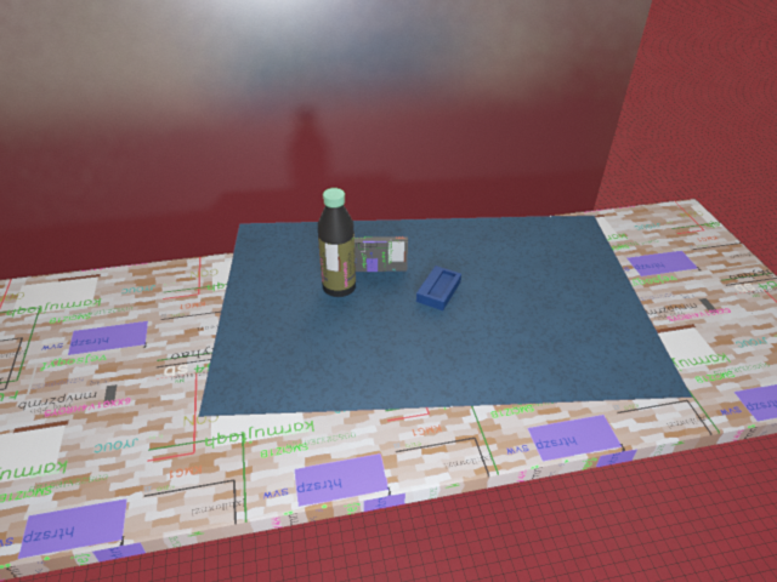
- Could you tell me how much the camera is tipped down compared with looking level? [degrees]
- 42°.
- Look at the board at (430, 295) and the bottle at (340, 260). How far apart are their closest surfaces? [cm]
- 10.3 cm.
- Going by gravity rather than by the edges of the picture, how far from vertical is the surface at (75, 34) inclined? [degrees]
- 0°.
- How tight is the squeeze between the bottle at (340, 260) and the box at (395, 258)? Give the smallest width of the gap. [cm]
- 1.5 cm.
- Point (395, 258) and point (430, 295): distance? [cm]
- 9.9 cm.
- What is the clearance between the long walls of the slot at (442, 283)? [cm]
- 2.4 cm.
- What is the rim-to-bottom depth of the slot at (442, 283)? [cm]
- 0.7 cm.
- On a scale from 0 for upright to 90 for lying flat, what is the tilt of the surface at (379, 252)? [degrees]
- 0°.
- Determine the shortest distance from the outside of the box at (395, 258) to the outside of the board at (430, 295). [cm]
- 4.5 cm.
